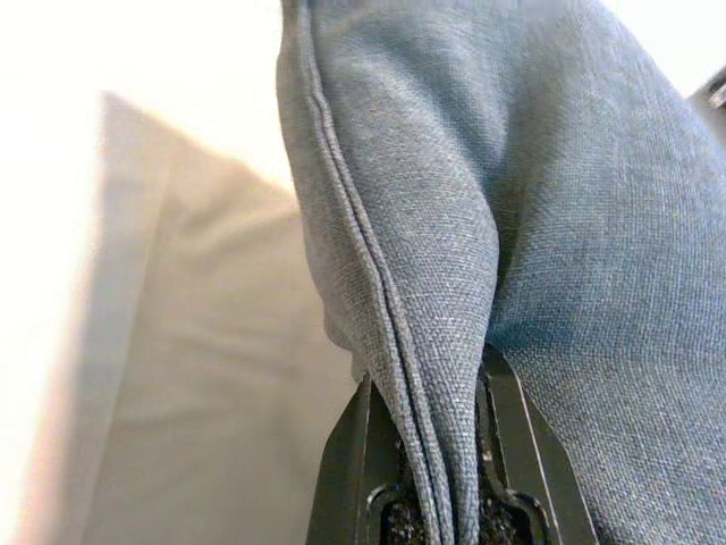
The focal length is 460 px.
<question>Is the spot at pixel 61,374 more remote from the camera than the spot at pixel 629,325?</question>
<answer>yes</answer>
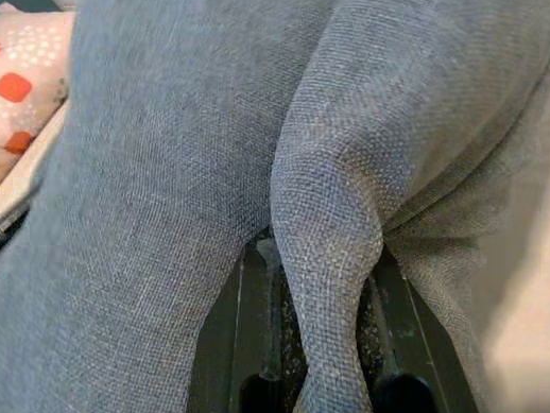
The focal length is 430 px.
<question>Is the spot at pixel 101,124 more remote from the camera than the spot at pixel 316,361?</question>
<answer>yes</answer>
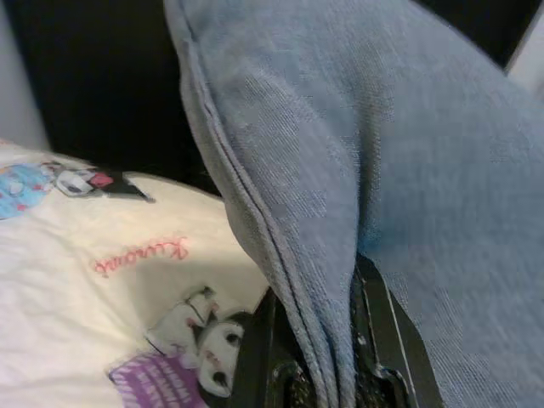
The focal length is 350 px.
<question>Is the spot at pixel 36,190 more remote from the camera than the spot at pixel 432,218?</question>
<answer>yes</answer>
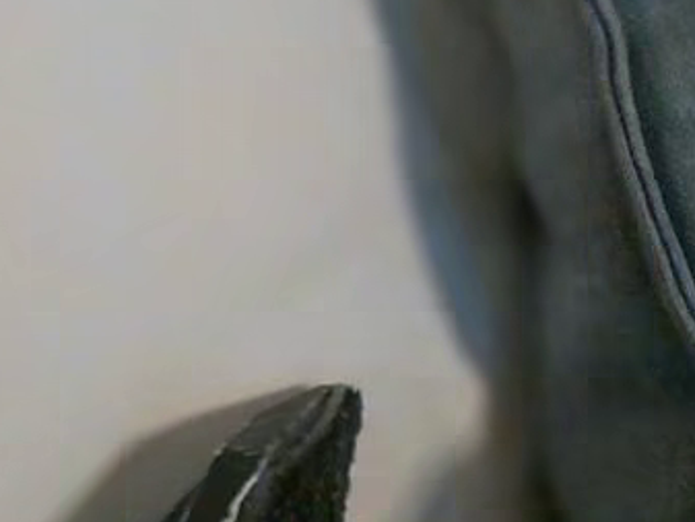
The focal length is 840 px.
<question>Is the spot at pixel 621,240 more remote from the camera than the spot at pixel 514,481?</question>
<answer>no</answer>
